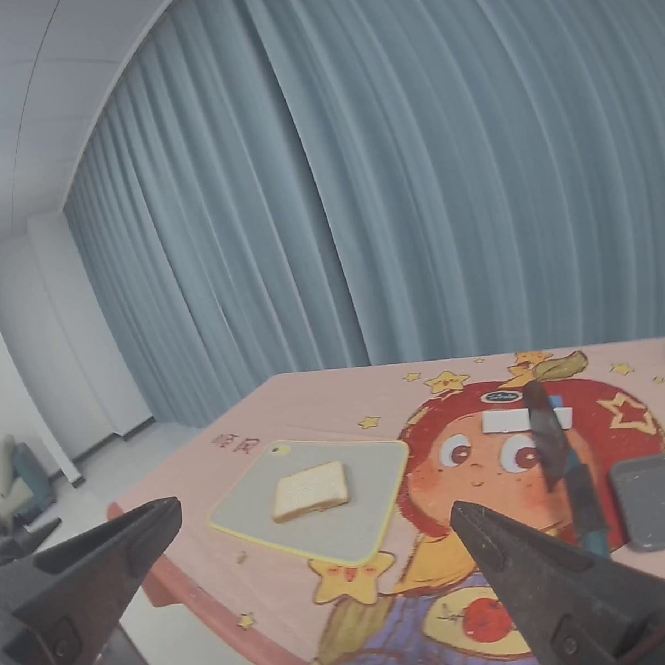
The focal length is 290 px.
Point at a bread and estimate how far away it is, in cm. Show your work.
Location: (311, 489)
Edge pixels: (274, 501), (347, 480)
Size in pixels = √((347 − 274)² + (501 − 480)²) = 76 px
Actual size ≈ 9.9 cm
Depth = focal length × actual size / size in pixels = 290 × 9.9 / 76 = 37.8 cm
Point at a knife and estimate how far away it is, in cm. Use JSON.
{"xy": [562, 459], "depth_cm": 21.1}
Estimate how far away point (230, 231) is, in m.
1.403
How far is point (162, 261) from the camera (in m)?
1.785
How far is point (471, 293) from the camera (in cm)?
93.6
